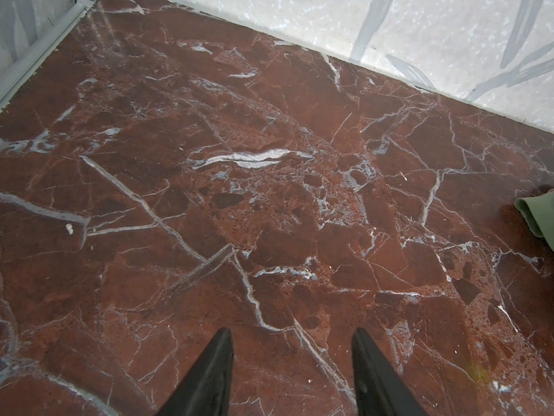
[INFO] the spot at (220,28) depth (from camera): 12.6 inches
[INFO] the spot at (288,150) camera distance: 10.5 inches
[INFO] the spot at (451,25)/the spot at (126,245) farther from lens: the spot at (451,25)
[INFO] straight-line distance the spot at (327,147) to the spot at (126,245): 8.4 inches
